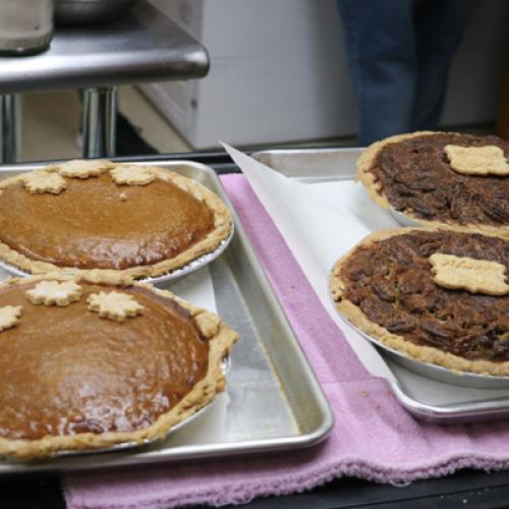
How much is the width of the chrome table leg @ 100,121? 0.05 metres or so.
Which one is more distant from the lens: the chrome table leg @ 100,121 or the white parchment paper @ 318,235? That's the chrome table leg.
